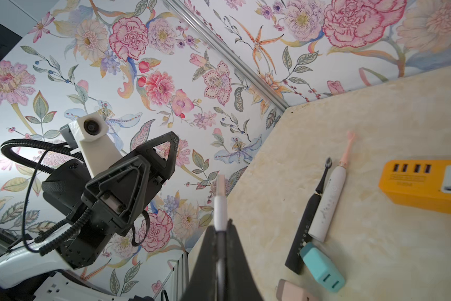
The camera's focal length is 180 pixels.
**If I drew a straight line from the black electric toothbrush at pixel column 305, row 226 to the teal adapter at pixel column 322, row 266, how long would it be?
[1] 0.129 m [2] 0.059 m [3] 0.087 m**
3

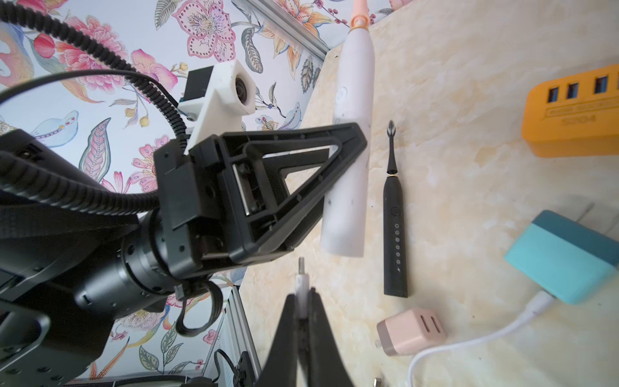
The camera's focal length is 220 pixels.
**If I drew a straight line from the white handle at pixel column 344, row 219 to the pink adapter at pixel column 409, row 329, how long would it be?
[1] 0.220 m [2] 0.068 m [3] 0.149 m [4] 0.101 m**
3

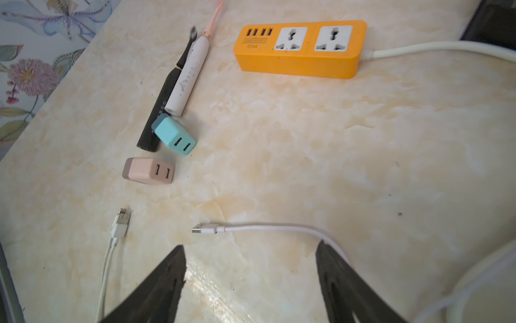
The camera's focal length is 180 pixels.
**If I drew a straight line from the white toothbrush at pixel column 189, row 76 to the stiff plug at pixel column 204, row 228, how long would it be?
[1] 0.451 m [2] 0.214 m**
2

